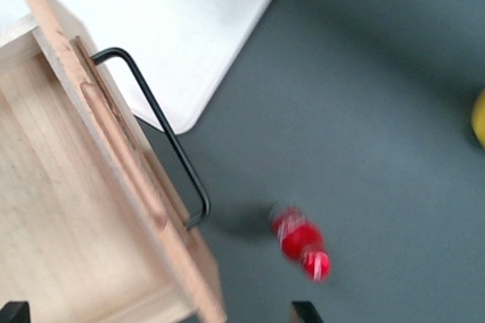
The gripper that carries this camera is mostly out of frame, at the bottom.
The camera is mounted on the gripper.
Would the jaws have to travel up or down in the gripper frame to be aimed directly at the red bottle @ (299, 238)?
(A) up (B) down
B
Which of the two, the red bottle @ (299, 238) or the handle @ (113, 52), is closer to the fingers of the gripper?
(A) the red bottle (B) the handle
B
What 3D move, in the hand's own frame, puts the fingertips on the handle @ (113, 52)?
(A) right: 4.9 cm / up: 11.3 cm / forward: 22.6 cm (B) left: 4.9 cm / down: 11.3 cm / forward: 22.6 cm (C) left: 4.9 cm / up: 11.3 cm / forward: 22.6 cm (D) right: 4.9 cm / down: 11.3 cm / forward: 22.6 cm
C
